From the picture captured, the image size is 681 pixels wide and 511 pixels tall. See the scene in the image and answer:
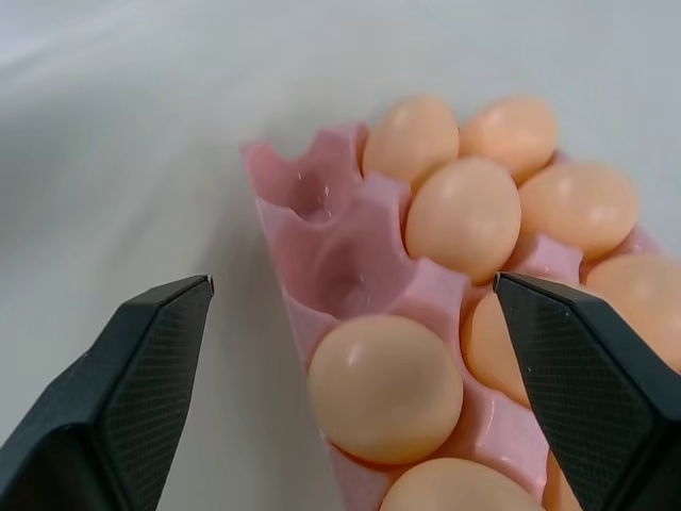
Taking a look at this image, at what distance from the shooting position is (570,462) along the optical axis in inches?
2.88

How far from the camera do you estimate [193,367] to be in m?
0.09

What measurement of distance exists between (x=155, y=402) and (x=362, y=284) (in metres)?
0.10

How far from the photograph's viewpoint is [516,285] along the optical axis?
3.73 inches

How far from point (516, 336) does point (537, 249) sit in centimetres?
7.1

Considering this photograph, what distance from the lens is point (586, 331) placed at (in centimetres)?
6.9

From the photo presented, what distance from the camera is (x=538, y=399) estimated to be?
84 mm

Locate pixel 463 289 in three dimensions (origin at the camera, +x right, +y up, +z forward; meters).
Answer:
(0.045, -0.012, 0.145)

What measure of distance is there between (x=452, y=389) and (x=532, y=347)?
0.110ft

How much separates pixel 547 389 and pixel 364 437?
0.05m

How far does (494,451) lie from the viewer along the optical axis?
4.36 inches

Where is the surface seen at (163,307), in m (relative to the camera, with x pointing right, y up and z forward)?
(-0.031, -0.009, 0.075)

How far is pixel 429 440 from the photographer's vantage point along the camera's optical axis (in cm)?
10.9

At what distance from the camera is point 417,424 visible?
10.8cm

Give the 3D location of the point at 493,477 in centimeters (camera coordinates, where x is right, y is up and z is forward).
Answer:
(3.9, -5.5, 10.2)

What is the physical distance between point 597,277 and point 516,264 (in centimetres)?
2.9

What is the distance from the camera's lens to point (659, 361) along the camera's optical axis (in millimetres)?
62

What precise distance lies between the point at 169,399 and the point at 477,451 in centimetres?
8.1
